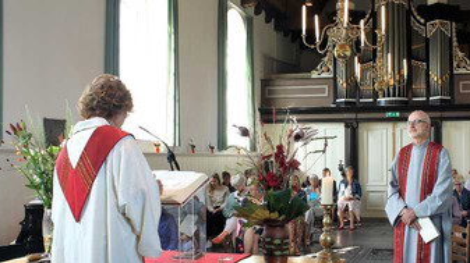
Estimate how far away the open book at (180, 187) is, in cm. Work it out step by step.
Opposite edges: (154, 175), (208, 177)
Real span ~ 24.3 cm
Apparent span = sqrt((208 - 154)**2 + (177 - 175)**2) = 54 px
Focal length ~ 590 px
Distance = focal length * real span / apparent span = 590 * 24.3 / 54 = 265.5 cm
